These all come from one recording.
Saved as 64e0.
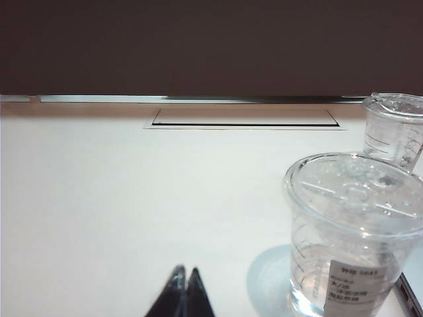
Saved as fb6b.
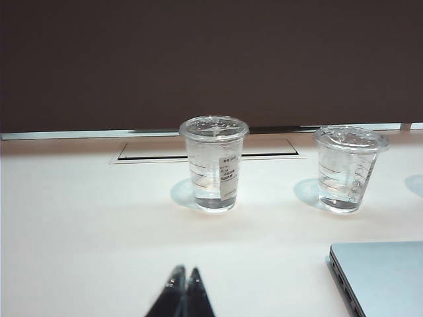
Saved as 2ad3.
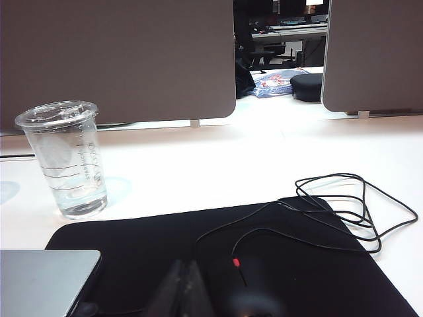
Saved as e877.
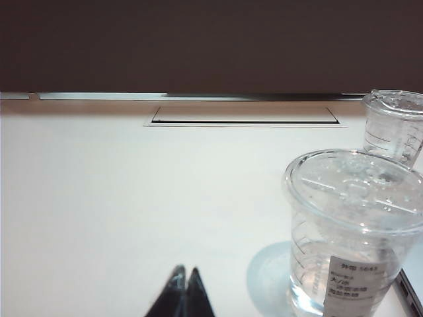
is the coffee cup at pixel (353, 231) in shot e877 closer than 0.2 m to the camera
Yes
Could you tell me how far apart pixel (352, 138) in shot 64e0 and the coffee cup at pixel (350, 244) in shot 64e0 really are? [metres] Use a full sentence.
A straight line from pixel (352, 138) in shot 64e0 to the coffee cup at pixel (350, 244) in shot 64e0 would be 0.428 m long.
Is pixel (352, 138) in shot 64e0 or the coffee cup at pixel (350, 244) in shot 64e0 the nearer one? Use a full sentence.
From the camera's viewpoint, the closer of pixel (352, 138) in shot 64e0 and the coffee cup at pixel (350, 244) in shot 64e0 is the coffee cup at pixel (350, 244) in shot 64e0.
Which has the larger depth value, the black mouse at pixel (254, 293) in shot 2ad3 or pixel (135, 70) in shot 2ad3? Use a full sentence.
Looking at the black mouse at pixel (254, 293) in shot 2ad3 and pixel (135, 70) in shot 2ad3, the one further back is pixel (135, 70) in shot 2ad3.
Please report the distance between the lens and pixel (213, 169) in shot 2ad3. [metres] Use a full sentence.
The range from the camera to pixel (213, 169) in shot 2ad3 is 0.530 m.
